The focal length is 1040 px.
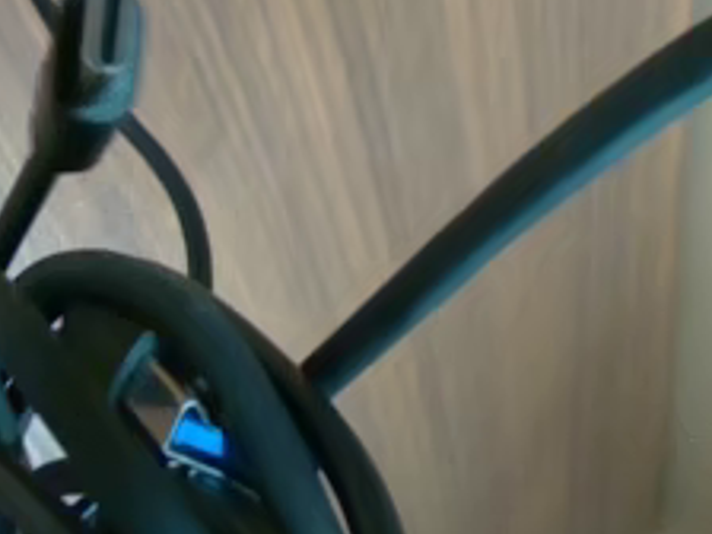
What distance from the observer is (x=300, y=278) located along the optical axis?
0.394 meters

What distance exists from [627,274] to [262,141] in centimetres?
35.2

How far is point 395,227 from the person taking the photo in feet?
1.399

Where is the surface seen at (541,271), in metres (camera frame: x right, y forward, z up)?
(0.099, 0.545, -0.003)

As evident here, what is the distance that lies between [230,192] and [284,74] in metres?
0.042

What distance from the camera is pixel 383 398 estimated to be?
48.1 cm

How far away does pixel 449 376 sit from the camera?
52.1 cm

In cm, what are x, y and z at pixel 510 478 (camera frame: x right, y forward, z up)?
(9.7, 63.9, -13.3)

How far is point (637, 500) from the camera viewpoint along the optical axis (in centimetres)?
88.8

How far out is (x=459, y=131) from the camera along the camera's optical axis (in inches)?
16.92

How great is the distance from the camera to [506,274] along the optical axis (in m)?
0.517

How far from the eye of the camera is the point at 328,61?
0.355 metres

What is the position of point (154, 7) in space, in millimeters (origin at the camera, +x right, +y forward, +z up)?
(-56, 293, 72)

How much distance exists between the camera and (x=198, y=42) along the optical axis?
0.309m
